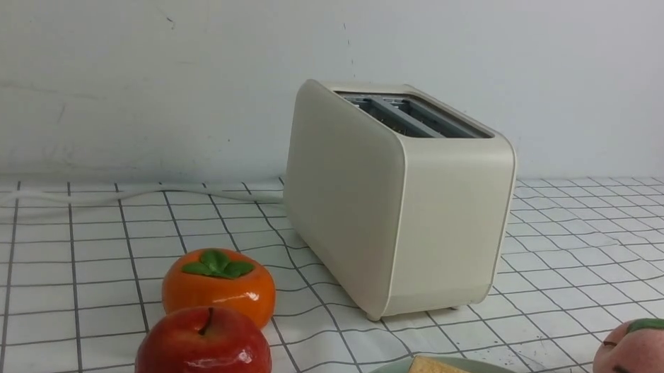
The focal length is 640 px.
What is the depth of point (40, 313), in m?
0.476
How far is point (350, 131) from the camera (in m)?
0.523
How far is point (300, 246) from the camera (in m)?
0.650
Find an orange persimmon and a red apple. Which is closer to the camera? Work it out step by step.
Orange persimmon: at (215, 277), depth ≈ 45.8 cm
Red apple: at (202, 359), depth ≈ 36.3 cm
Depths: 36.3 < 45.8
Answer: red apple
